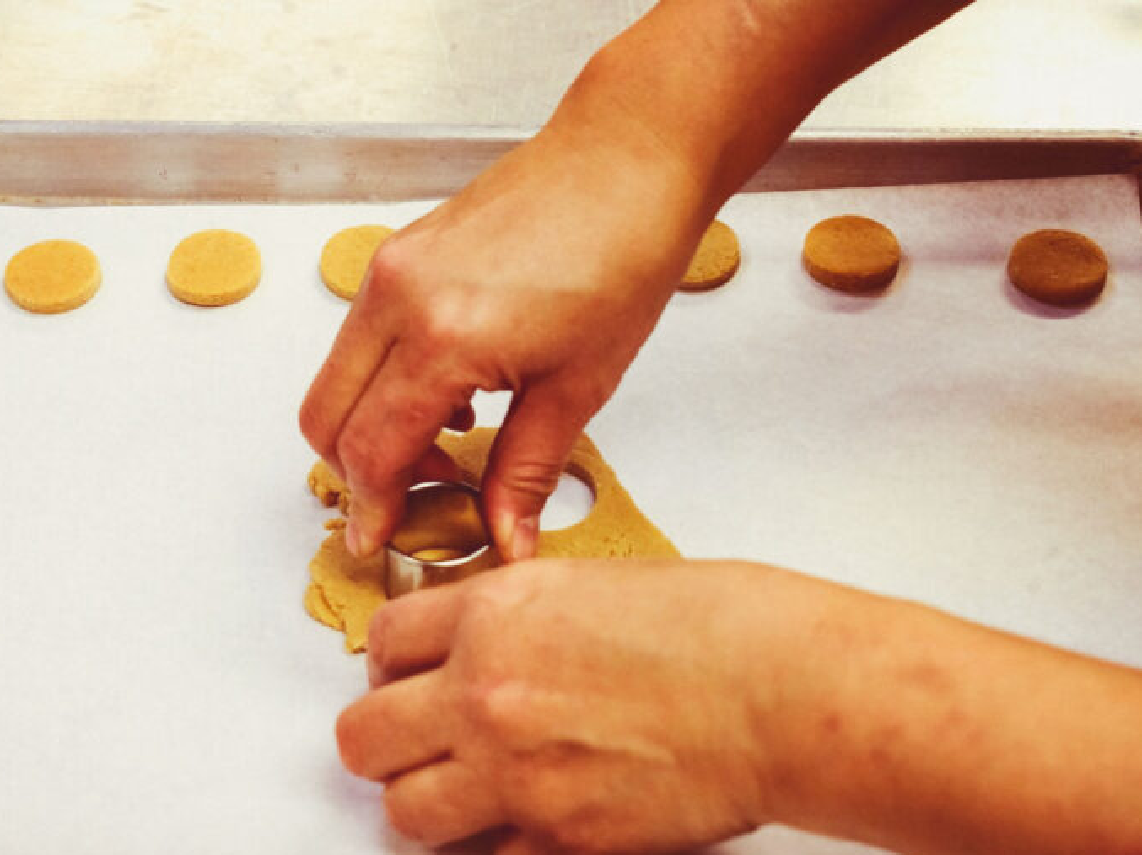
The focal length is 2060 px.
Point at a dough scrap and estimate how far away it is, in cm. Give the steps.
Position in the image: (361, 577)
Opposite edges: (311, 570), (631, 501)
Size in the image = sqrt((631 - 311)^2 + (570 - 501)^2) = 327 px
Physical size: about 12.7 cm
Distance = focal length * physical size / size in the image = 2060 * 12.7 / 327 = 80.0 cm
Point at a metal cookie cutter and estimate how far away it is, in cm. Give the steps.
Position in the image: (437, 538)
Opposite edges: (387, 596), (479, 491)
Size in the image = sqrt((479 - 387)^2 + (596 - 491)^2) = 140 px
Physical size: about 5.2 cm
Distance = focal length * physical size / size in the image = 2060 * 5.2 / 140 = 76.5 cm
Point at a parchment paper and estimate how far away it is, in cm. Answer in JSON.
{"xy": [183, 542], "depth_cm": 79.6}
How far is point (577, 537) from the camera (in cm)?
79.2
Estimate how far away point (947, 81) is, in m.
1.00
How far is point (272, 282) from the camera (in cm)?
88.1
